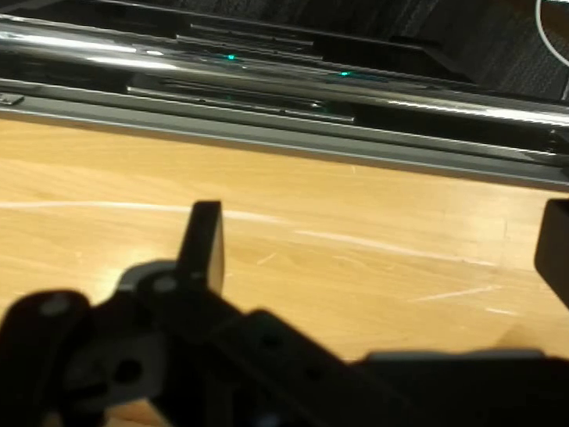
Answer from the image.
Question: How far away from the viewer does point (x=441, y=143) sit?
A) 11 inches
B) 18 inches
C) 7 inches
D) 29 inches
Answer: B) 18 inches

Question: So how far away from us is point (x=487, y=151) in this picture?
A) 18 inches
B) 6 inches
C) 11 inches
Answer: A) 18 inches

Question: Of the two, point (x=216, y=181) and point (x=393, y=341), which is closest to the camera?
A) point (x=393, y=341)
B) point (x=216, y=181)
Answer: B) point (x=216, y=181)

Question: Tell me how far into the scene point (x=279, y=154) sits, measured from the camera.
A) 34 inches
B) 17 inches
Answer: B) 17 inches

Question: Depth of point (x=517, y=165) from the viewer?
A) 40 inches
B) 18 inches
Answer: B) 18 inches

Question: How far does point (x=148, y=88) lie from the point of view of this shot?
A) 18 inches
B) 10 inches
Answer: A) 18 inches

Question: Distance from point (x=393, y=341) to point (x=216, y=181)?
A) 9 inches
B) 15 inches
C) 3 inches
D) 5 inches
Answer: A) 9 inches

